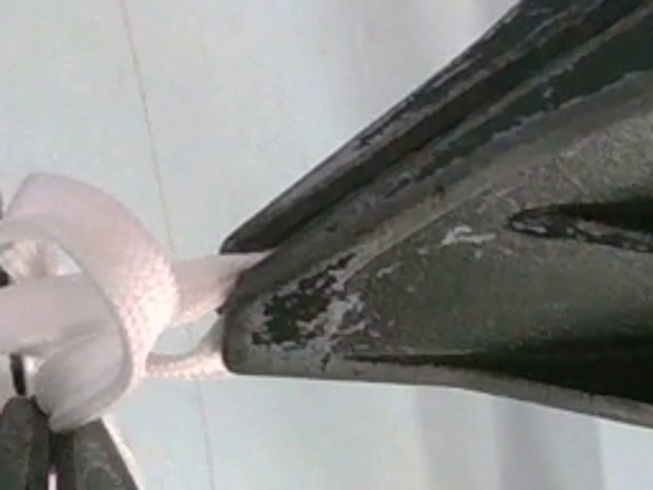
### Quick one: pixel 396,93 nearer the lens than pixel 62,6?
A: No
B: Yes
A

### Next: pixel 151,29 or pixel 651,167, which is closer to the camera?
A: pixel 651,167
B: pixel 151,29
A

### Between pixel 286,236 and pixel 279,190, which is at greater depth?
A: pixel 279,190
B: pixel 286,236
A

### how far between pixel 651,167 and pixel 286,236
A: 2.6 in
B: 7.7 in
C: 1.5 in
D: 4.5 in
C

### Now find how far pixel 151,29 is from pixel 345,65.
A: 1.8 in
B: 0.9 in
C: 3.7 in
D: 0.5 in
C

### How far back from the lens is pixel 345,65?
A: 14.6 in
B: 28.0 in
A

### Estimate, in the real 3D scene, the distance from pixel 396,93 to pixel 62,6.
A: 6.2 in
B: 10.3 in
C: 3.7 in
A

